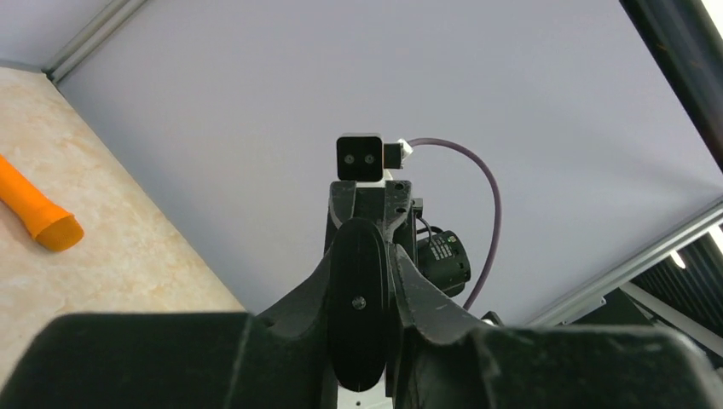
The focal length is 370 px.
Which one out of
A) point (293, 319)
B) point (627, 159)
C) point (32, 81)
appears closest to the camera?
point (293, 319)

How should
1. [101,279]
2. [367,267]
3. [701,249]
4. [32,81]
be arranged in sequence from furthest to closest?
1. [701,249]
2. [32,81]
3. [101,279]
4. [367,267]

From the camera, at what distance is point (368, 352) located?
3.80 inches

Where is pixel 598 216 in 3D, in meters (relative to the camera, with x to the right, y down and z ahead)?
(0.477, 0.024, 0.756)

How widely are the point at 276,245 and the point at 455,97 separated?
1.577 feet

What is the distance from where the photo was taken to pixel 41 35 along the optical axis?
64.6 centimetres

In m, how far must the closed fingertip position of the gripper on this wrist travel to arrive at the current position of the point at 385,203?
0.133

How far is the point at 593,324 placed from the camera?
82.3cm

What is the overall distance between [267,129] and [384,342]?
2.329 feet

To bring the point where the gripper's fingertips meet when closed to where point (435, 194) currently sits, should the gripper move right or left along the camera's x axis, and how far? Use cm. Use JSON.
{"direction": "right", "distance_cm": 13.9}

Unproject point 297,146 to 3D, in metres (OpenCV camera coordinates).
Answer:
(-0.142, -0.119, 0.753)

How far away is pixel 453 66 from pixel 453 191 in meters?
0.246

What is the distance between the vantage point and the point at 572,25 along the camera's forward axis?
0.689 meters

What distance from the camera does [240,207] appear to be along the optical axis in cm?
78.1

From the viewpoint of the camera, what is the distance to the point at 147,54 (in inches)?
28.67

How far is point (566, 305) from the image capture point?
0.778m

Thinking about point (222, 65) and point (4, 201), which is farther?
point (222, 65)

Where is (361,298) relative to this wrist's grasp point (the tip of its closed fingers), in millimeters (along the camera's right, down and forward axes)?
(-2, 6, -50)

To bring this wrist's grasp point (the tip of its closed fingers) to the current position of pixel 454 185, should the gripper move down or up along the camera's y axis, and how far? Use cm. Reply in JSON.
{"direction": "up", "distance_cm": 5.9}

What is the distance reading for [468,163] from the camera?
0.744 metres

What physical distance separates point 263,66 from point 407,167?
35.1 centimetres

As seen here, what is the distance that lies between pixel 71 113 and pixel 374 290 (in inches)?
32.35

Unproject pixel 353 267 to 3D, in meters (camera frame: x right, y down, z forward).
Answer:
(-0.004, 0.018, 0.102)

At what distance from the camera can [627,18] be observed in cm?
68.2

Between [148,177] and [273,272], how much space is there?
0.329 metres

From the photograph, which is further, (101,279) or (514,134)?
(514,134)

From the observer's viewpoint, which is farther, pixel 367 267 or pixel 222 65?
pixel 222 65
